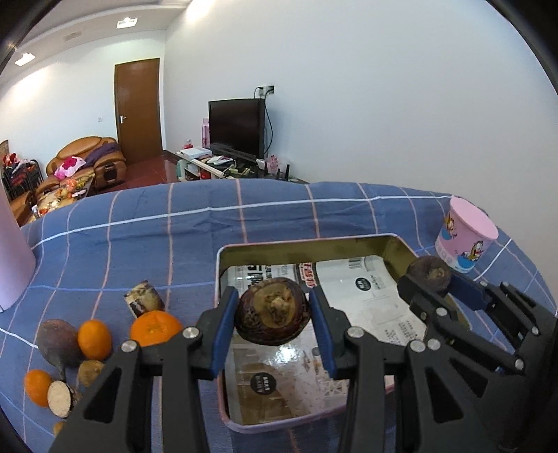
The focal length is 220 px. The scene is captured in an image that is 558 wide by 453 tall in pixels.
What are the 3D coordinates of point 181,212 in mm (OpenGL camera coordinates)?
(-109, 32, -240)

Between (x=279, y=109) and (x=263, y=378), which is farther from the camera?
(x=279, y=109)

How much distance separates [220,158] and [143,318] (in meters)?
1.754

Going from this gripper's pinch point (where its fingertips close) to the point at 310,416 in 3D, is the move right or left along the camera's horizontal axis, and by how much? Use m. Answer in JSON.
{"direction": "right", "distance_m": 0.020}

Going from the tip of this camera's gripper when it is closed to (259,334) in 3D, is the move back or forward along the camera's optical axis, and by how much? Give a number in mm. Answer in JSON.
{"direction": "back", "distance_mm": 31}

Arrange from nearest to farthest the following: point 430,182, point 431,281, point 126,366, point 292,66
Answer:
point 126,366 → point 431,281 → point 430,182 → point 292,66

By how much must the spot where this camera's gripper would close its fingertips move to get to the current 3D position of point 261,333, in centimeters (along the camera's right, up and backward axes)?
(-0.5, -1.3, 3.1)

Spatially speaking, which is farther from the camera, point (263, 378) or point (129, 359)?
point (263, 378)

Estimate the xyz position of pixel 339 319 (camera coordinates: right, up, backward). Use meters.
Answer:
(0.029, -0.035, -0.085)

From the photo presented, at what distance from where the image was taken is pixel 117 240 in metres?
0.219

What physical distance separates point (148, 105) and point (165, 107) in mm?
368

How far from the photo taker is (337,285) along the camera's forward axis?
21.6 centimetres

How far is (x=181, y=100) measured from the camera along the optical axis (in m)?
2.413

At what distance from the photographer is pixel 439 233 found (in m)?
0.277

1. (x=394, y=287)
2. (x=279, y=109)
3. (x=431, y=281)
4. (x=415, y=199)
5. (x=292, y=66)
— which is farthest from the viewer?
(x=279, y=109)

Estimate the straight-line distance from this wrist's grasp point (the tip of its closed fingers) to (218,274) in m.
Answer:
0.052

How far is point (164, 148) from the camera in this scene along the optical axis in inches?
139.97

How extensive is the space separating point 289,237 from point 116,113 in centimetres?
422.9

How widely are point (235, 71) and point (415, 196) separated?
191.8cm

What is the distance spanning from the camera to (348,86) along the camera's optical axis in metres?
0.891

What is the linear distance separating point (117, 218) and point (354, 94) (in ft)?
3.886

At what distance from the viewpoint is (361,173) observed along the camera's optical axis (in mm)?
1063

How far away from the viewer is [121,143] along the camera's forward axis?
2874mm

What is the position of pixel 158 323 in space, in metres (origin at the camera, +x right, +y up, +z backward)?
(-0.085, -0.063, -0.134)

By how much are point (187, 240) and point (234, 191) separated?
8.4 centimetres

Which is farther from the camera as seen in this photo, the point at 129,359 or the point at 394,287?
the point at 394,287

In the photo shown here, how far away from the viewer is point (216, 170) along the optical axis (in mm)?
1526
